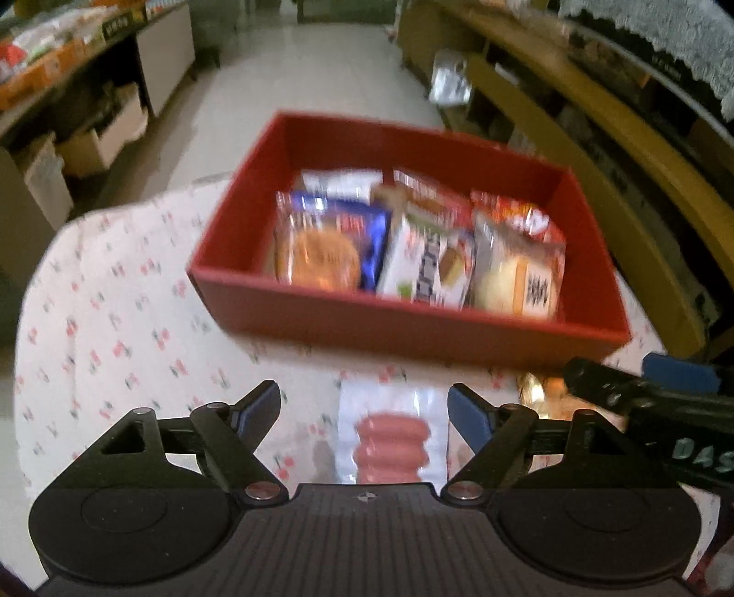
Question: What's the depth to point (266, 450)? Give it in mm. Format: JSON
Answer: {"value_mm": 191}

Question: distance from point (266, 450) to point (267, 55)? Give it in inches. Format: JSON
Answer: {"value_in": 67.6}

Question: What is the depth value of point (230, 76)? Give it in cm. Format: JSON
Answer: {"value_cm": 108.4}

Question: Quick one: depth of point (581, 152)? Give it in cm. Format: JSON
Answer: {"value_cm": 35.8}

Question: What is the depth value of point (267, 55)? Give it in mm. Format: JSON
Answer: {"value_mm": 1246}

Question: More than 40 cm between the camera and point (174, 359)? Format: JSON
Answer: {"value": false}

